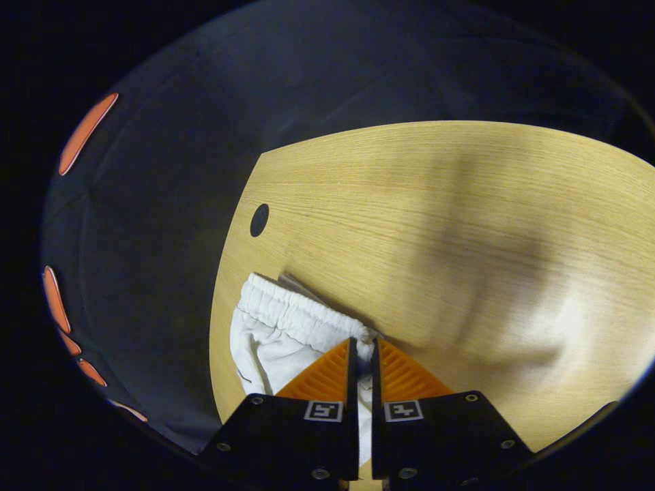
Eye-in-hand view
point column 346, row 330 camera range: 14.1 cm
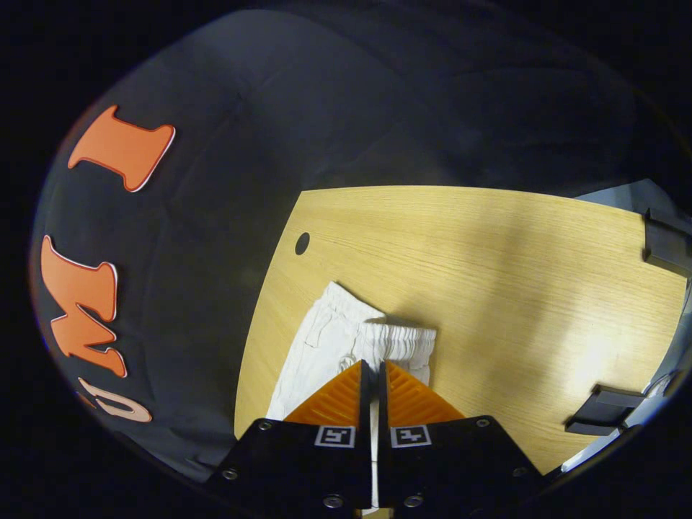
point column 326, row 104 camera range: 43.2 cm
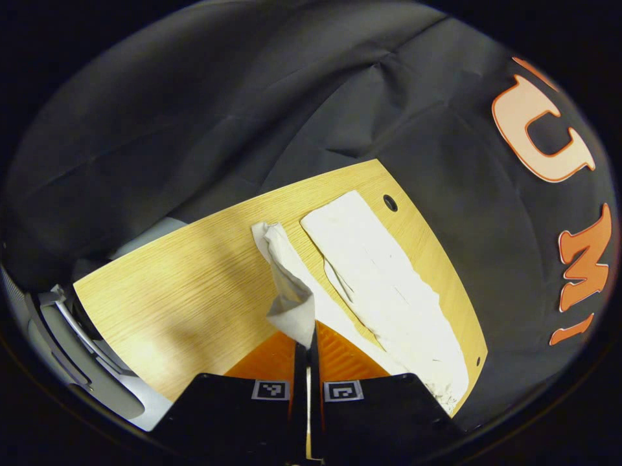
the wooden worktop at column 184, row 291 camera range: 17.0 cm
